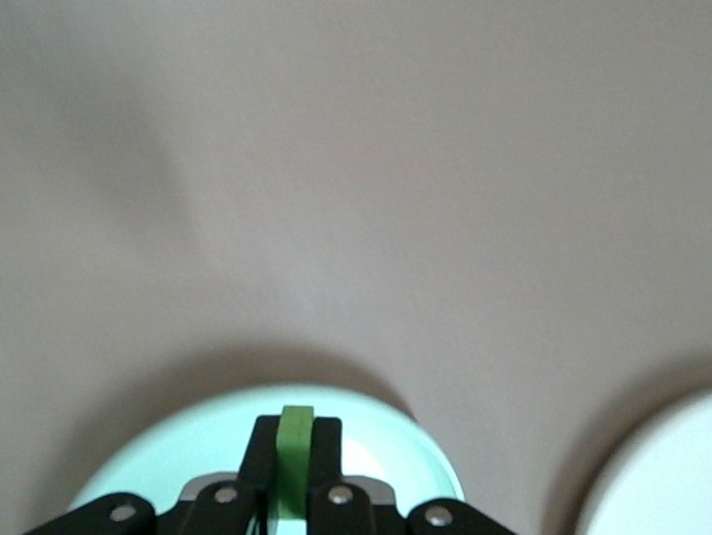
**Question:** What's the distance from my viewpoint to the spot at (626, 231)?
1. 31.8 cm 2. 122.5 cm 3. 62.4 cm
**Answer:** 1.

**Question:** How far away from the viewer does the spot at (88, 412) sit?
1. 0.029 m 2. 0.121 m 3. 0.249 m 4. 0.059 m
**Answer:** 3.

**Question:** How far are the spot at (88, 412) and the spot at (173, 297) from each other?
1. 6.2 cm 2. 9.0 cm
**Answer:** 1.

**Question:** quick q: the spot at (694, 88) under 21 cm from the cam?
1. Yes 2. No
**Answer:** 2.

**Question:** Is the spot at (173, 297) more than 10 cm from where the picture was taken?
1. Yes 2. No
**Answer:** 1.

